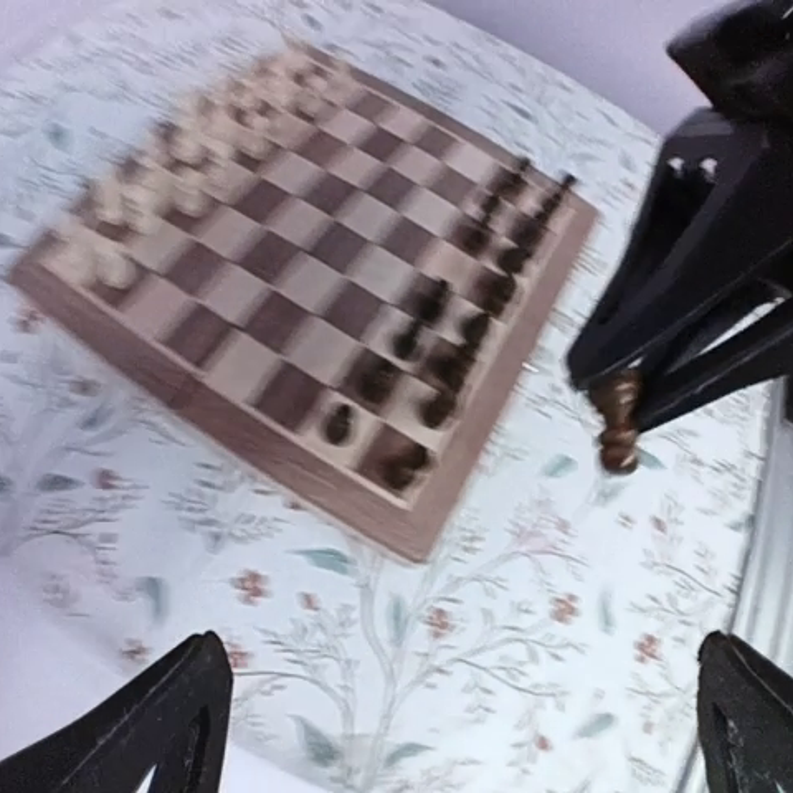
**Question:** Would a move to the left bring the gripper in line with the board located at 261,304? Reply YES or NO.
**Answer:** YES.

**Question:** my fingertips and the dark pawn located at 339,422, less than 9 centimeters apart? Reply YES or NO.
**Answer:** NO.

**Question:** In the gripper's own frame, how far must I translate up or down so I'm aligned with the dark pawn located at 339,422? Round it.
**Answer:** Down 5 centimeters.

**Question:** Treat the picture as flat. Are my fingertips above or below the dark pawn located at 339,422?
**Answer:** Below.

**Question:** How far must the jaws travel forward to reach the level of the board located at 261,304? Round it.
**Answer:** ~22 centimeters.

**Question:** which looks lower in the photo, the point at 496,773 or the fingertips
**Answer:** The point at 496,773.

